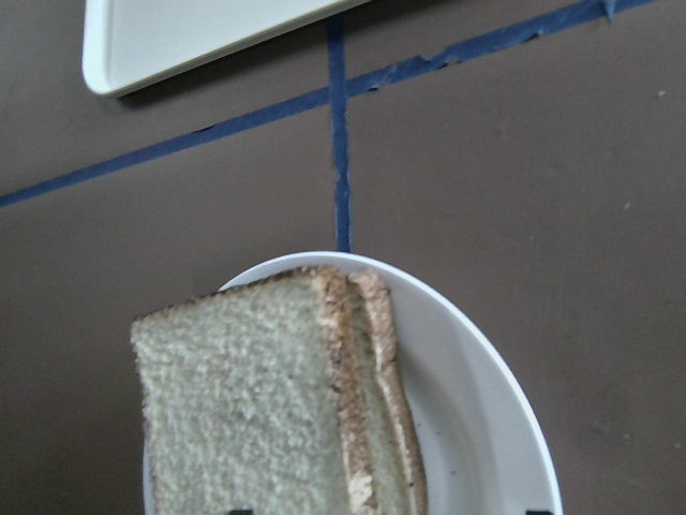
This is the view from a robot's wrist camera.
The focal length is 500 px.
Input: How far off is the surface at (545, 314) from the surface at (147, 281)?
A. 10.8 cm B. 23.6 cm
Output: B
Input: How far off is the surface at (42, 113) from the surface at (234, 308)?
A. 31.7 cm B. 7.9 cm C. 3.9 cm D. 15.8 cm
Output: A
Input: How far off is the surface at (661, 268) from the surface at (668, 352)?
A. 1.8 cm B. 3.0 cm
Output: B
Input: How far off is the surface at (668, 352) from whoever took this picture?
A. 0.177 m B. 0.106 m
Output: A
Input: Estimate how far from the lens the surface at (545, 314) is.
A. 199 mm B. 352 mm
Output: A
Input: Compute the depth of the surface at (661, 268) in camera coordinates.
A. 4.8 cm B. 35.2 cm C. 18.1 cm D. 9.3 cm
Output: C
